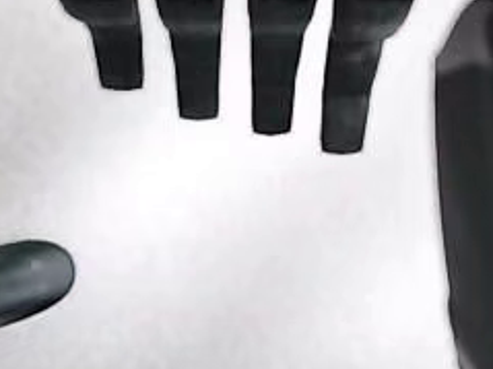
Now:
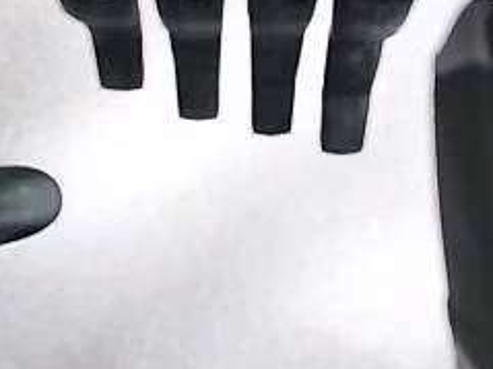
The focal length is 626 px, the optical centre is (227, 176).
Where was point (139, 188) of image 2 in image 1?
[151, 249]
